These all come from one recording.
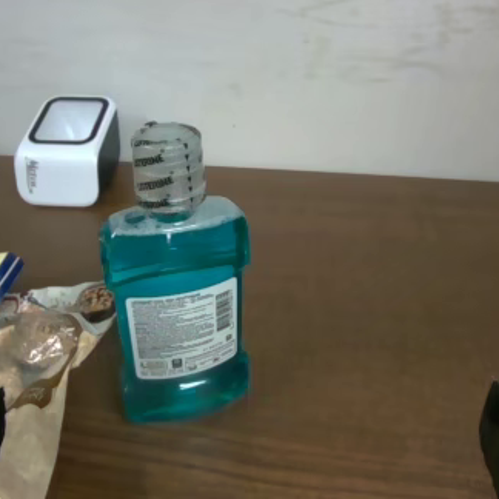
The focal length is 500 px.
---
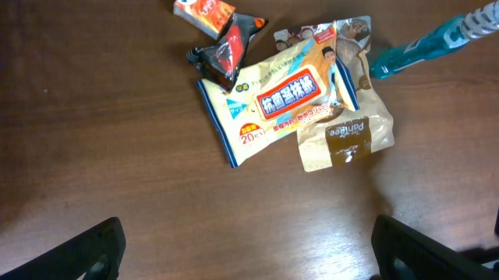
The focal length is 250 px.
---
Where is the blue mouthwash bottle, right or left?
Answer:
right
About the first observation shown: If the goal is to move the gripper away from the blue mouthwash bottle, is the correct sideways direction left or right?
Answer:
right
